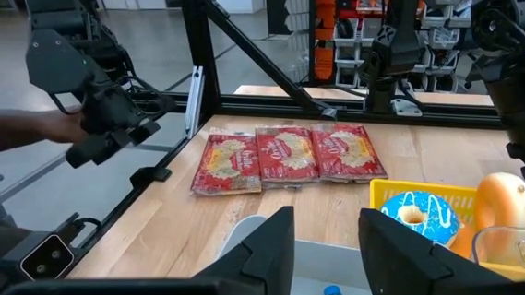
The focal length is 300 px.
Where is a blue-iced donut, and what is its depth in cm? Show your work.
Position in the image: (419, 209)
Edge pixels: (396, 196), (458, 230)
Span in pixels = sqrt((458 - 396)**2 + (230 - 196)**2) = 71 px
Actual span ~ 7.2 cm
Depth = focal length * actual span / span in pixels = 300 * 7.2 / 71 = 30.4 cm
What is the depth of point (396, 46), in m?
0.503
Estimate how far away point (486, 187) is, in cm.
29.7
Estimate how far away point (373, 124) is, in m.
0.600
